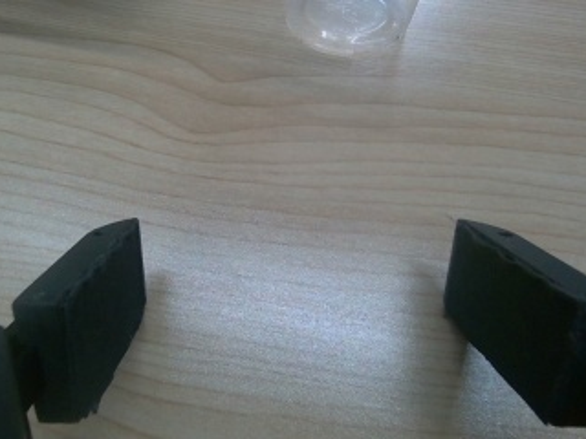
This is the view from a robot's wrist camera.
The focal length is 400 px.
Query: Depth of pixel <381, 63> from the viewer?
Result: 14.9 centimeters
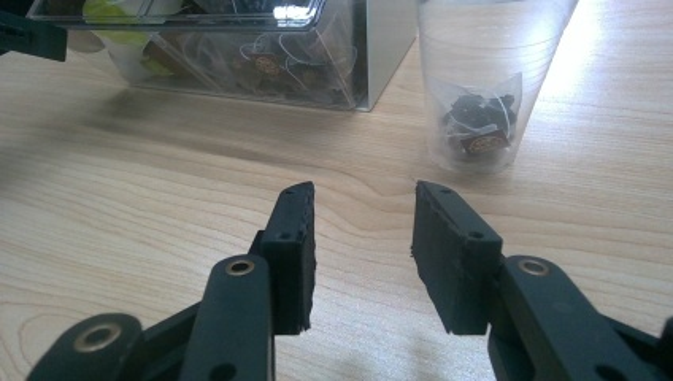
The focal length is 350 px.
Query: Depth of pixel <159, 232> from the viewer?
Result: 19.6 centimeters
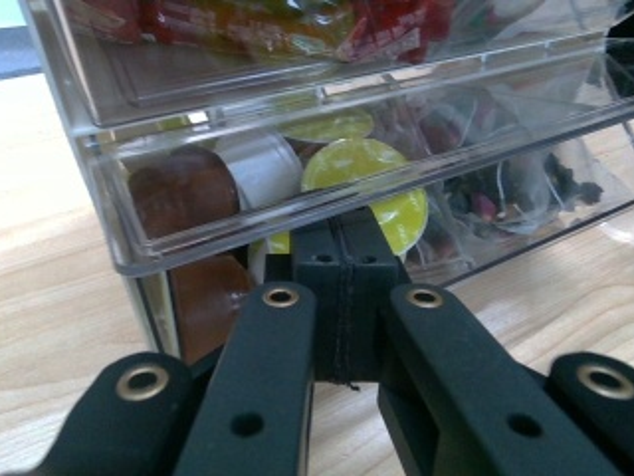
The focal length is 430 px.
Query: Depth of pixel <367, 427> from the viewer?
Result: 21.1 centimeters
